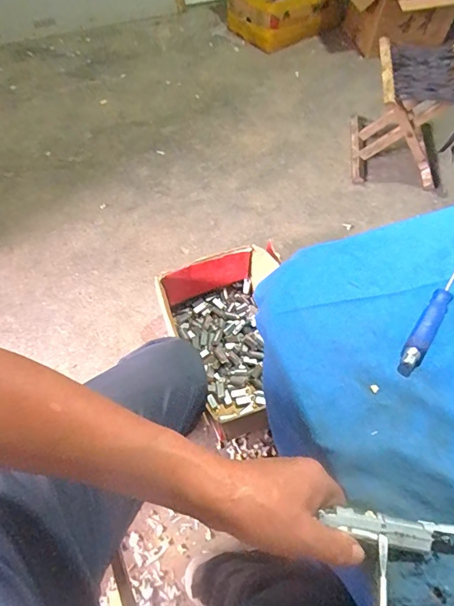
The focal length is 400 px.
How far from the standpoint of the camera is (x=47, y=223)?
1.252m

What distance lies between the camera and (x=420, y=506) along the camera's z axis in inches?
12.67

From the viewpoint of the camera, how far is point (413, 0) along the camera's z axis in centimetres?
153.4

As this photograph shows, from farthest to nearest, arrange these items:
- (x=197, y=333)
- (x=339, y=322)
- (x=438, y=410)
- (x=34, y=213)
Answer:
(x=34, y=213) > (x=197, y=333) > (x=339, y=322) > (x=438, y=410)

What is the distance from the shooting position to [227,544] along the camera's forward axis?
86.3 centimetres

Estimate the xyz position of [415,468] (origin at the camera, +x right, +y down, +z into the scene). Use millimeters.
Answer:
(150, 131, 328)

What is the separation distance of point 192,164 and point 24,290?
0.702m

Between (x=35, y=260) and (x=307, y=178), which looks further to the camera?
(x=307, y=178)

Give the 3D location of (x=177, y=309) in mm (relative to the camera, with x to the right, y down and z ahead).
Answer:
(-135, 16, 1087)

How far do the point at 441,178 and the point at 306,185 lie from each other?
462mm

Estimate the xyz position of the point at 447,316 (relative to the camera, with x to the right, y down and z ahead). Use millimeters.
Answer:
(221, 13, 407)

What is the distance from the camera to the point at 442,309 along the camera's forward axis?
0.398 metres

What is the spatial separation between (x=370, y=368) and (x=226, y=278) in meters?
0.723

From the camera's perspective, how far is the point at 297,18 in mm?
1647

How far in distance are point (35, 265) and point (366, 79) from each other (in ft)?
4.820

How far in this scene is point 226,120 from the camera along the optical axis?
152.3cm

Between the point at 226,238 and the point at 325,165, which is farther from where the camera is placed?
the point at 325,165

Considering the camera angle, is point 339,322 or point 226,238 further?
point 226,238

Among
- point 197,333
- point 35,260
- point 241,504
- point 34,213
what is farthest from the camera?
point 34,213

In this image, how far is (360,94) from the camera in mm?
1595

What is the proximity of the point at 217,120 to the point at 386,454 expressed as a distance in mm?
1462

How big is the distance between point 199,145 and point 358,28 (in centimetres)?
98.6

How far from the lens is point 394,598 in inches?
11.67
